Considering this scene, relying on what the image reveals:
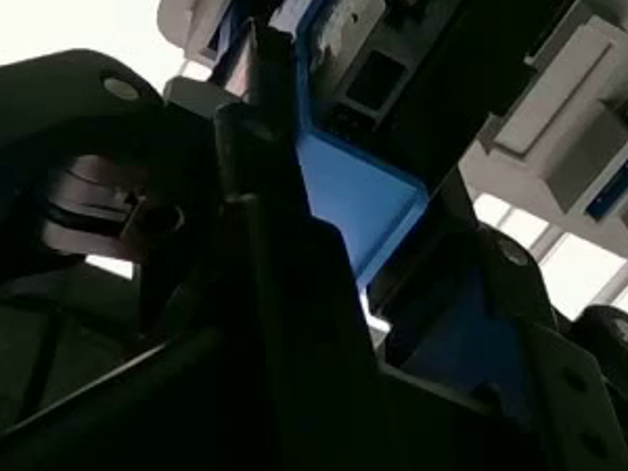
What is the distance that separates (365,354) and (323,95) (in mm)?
48

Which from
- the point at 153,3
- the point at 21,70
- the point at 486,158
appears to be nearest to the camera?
the point at 21,70

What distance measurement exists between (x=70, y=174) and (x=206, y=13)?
14.6 cm

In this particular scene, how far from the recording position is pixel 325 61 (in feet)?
0.404

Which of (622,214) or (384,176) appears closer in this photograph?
(384,176)

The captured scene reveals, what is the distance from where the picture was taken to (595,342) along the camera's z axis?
0.386 feet

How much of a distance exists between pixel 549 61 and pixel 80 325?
3.830 ft

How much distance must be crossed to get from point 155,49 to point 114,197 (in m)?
0.173

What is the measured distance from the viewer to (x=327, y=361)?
0.078 metres

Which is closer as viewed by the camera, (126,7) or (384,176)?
(384,176)

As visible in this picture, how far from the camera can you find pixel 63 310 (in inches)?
51.47

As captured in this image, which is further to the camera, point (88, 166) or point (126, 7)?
point (126, 7)

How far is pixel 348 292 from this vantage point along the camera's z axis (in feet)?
0.291

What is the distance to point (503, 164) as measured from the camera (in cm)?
29.1

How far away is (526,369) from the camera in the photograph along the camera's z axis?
9.7cm

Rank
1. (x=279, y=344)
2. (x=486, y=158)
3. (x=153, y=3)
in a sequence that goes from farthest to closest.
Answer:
1. (x=486, y=158)
2. (x=153, y=3)
3. (x=279, y=344)

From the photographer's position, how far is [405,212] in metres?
0.120

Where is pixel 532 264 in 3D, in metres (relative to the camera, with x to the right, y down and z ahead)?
(0.032, 0.004, 0.125)

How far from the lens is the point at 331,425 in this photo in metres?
0.071

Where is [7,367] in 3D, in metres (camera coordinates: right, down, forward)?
(-0.466, 0.200, 1.263)

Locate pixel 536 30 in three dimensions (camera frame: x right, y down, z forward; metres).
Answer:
(0.029, -0.027, 0.107)

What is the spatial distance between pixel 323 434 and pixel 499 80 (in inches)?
2.36

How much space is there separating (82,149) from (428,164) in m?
0.048
